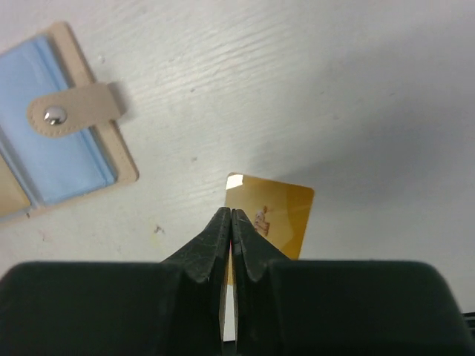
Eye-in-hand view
**Question:** How far forward must the end effector still travel before its fingertips draw even with the gold credit card at x=276, y=207 in cm? Roughly is fine. Digits only.
**Answer:** 2

**Question:** aim check on the gold credit card at x=276, y=207, tolerance 2 cm
(Y/N)
**Answer:** N

**Question:** For the card holder at x=63, y=150, what's the left/right correction for the gripper in cm? Roughly is fine.
**Answer:** left by 11

**Question:** Along the gripper's axis, how far is the card holder at x=63, y=150 ahead of the jaws in cm? Roughly is fine. Digits only.
**Answer:** 5

